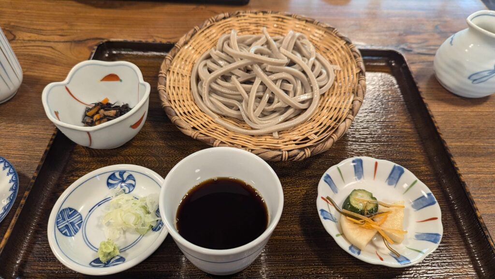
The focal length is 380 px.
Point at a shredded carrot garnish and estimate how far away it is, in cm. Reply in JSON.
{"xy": [379, 203], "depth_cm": 30.2}
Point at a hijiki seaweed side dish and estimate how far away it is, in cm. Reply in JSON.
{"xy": [103, 113], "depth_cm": 35.1}
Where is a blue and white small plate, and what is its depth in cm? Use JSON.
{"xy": [385, 192], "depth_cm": 31.9}
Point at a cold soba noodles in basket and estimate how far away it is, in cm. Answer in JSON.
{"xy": [262, 81], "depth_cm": 39.3}
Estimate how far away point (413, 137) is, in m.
0.372
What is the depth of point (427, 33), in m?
0.491
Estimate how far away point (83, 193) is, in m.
0.306
